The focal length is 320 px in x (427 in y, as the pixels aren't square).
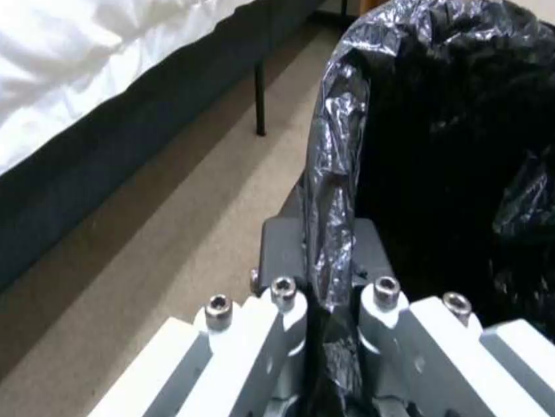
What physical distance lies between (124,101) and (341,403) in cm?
45.2

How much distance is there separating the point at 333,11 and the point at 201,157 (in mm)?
1204

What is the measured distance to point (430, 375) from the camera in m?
0.072

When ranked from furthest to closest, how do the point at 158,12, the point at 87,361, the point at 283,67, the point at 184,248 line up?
the point at 283,67 → the point at 184,248 → the point at 87,361 → the point at 158,12

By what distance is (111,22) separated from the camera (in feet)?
1.234

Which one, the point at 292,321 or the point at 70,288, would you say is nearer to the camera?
the point at 292,321

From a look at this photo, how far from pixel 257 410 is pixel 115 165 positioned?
1.489 ft

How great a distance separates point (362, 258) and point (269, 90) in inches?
44.62

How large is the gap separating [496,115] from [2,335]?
72.1 cm

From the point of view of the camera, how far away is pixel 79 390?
495mm

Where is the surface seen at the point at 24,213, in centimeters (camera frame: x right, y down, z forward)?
(-27.6, 0.4, 35.6)

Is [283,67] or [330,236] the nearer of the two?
[330,236]

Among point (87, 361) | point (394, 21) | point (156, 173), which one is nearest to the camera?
point (394, 21)

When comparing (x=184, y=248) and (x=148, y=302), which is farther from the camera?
(x=184, y=248)

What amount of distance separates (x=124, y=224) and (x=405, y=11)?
2.348 feet

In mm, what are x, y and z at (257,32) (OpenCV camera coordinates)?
(-47, -317, 779)

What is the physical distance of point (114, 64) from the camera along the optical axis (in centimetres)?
39.2

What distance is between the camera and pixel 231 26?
0.664 metres

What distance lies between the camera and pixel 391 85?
138 millimetres

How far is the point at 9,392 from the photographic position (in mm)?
492

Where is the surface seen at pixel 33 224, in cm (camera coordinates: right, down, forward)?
(-27.6, 1.4, 36.8)

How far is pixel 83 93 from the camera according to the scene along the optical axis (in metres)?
0.362

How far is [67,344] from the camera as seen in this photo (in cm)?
54.3
